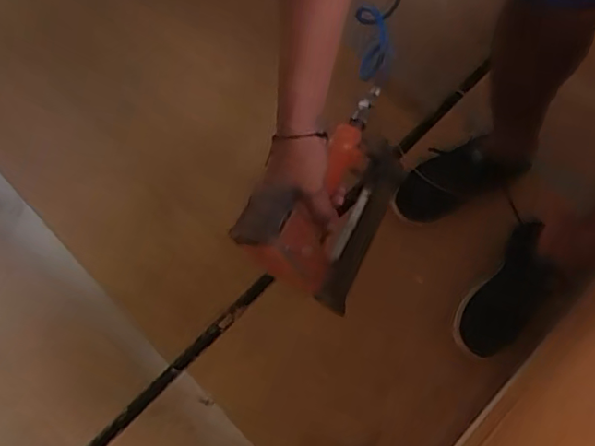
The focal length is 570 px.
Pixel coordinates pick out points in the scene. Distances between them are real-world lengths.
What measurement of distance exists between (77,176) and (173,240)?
28.2 cm

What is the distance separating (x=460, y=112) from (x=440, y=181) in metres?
0.16

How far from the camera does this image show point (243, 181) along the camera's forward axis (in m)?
1.42

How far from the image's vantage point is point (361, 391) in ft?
2.86

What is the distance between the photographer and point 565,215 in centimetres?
94.7

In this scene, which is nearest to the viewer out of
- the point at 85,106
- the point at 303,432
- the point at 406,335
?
the point at 303,432

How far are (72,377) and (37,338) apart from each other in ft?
0.34

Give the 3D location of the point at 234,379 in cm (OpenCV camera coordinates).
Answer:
(-9.4, 23.4, 84.9)

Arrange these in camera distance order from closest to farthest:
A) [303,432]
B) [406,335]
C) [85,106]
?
1. [303,432]
2. [406,335]
3. [85,106]

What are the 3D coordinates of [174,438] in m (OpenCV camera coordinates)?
(-0.180, 0.315, 0.833)

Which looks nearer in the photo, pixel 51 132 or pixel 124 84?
pixel 51 132

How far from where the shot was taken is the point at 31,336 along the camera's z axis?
1030 millimetres

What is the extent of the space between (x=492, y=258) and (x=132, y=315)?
2.347 feet

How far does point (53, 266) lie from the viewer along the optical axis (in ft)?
3.57

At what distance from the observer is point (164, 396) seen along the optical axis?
85.7 cm

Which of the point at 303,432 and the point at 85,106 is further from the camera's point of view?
the point at 85,106

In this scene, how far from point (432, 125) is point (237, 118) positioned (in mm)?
555

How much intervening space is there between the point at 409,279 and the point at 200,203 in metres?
0.58

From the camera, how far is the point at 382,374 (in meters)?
0.89

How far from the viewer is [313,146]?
1.825 ft

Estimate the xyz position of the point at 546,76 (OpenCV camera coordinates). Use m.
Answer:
(0.317, -0.187, 0.722)

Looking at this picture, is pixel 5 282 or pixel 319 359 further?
pixel 5 282

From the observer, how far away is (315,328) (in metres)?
0.91
